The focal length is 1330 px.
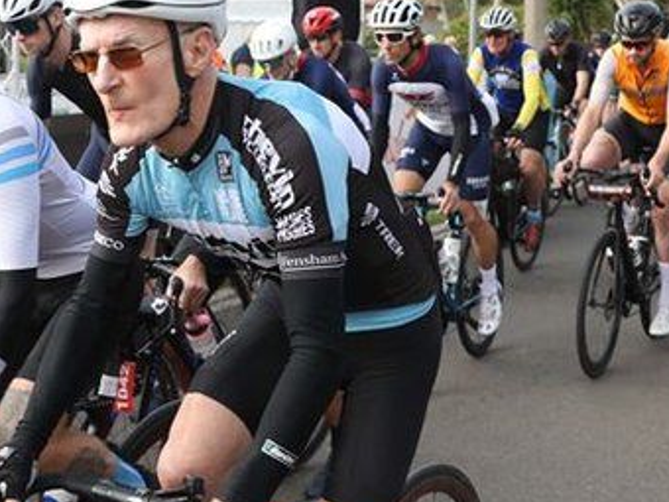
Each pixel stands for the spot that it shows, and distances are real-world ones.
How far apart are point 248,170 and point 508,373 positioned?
218 inches

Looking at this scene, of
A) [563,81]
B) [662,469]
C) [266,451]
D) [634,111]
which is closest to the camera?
[266,451]

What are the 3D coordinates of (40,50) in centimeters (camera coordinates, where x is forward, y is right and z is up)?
(583, -132, 90)

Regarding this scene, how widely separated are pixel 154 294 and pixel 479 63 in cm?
782

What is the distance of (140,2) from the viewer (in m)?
2.77

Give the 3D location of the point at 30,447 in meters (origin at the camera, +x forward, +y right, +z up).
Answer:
(2.80, -0.65, -0.42)

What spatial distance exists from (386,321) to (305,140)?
568 mm

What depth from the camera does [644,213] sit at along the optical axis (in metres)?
8.63

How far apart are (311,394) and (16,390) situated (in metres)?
1.00

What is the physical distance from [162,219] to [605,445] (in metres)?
4.11

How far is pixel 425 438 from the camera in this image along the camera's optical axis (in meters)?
6.76

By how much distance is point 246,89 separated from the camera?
299 centimetres

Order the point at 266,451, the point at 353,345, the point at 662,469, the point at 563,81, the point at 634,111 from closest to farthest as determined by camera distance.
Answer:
the point at 266,451
the point at 353,345
the point at 662,469
the point at 634,111
the point at 563,81

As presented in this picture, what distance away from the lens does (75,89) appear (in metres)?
5.98

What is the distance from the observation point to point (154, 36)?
2.82 m

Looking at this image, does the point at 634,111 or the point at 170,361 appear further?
the point at 634,111

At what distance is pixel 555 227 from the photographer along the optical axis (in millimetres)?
14235

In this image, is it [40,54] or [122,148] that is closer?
[122,148]

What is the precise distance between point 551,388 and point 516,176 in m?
3.65

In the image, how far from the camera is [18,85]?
1486 cm

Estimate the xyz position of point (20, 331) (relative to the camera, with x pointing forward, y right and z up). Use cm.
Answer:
(326, -79, -20)

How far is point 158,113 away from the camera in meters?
2.86
